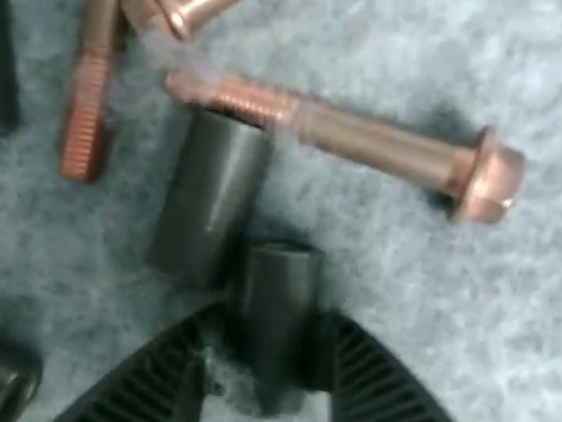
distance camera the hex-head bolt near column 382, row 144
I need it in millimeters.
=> 112 mm
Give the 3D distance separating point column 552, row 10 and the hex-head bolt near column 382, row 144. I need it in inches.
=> 1.8 in
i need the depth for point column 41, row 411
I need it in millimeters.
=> 128 mm
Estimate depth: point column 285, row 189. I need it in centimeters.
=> 12.1 cm
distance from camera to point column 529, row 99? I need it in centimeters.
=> 11.7 cm
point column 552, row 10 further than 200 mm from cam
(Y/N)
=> N
